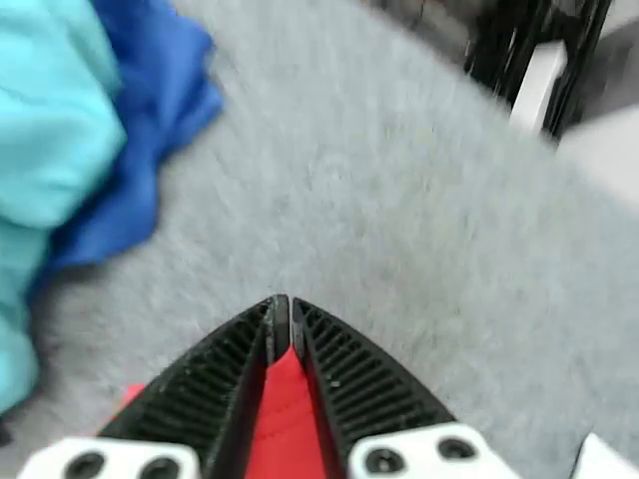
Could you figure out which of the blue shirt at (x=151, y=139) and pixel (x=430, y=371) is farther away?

pixel (x=430, y=371)

